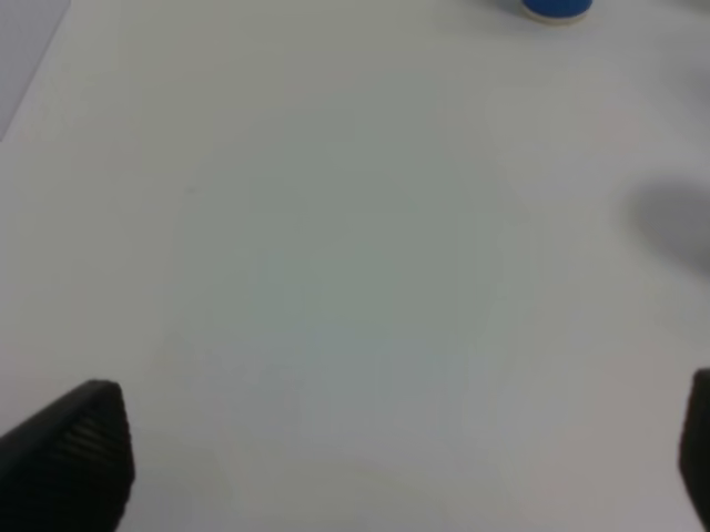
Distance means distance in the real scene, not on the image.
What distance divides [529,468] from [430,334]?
0.088m

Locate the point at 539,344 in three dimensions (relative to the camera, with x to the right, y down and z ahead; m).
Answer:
(0.105, 0.046, 0.383)

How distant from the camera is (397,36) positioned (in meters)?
0.525

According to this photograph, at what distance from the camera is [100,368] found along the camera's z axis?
37.4 centimetres

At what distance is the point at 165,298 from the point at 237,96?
169 mm

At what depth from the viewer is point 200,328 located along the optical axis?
1.274ft

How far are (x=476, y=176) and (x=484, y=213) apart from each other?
3.0 cm

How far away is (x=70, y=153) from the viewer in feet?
1.508

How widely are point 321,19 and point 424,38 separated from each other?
0.083m

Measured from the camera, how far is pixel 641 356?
14.96 inches

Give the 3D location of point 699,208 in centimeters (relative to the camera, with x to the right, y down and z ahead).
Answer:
(22.2, -3.4, 43.7)

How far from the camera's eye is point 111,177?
1.469ft

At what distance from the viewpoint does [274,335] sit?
1.266 ft

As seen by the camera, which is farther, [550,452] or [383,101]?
[383,101]

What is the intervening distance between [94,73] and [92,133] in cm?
6.1

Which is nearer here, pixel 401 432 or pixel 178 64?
pixel 401 432

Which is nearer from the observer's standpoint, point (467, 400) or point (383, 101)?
point (467, 400)

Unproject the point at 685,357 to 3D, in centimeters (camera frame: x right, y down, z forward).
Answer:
(18.5, 5.3, 38.0)

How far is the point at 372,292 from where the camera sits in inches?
15.80

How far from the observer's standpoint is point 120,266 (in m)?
0.411

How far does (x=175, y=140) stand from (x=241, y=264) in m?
0.114
